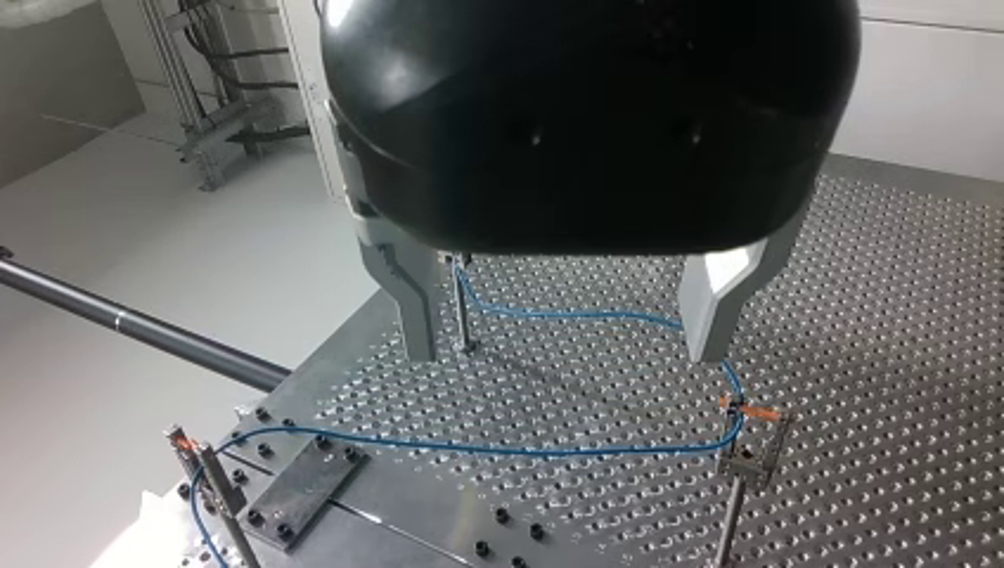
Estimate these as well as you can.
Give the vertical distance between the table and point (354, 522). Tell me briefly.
Point (354, 522) is 0.0 centimeters above the table.
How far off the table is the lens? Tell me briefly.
The lens's height over the table is 47.8 centimeters.
